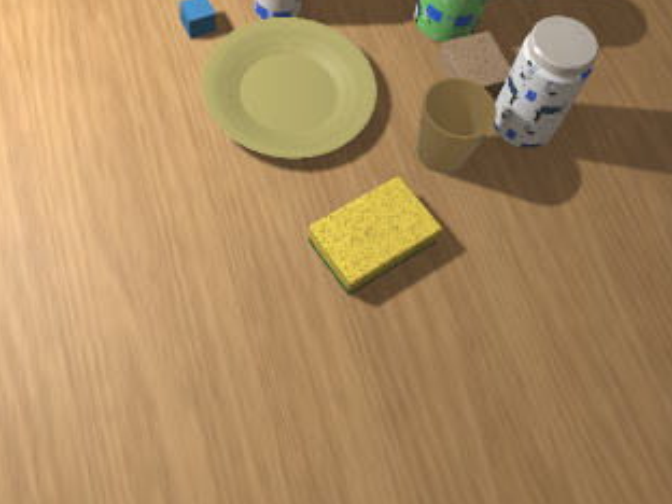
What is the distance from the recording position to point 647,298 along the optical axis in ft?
2.83

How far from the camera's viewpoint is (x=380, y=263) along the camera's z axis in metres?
0.82

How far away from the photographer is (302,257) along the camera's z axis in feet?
2.75

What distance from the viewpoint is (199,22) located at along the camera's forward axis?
0.92 m

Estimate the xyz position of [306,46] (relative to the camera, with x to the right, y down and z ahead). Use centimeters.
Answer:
(-3.2, -22.9, 94.4)

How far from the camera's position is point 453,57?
0.93 metres

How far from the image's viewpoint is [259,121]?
35.37 inches

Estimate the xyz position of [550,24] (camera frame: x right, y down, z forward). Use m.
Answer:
(0.206, -0.219, 0.823)

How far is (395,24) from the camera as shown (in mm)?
984

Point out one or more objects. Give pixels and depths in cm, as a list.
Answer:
- cup (453,115): 89.5 cm
- cube (197,16): 91.8 cm
- jar (546,80): 82.1 cm

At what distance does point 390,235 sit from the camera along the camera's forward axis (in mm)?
830
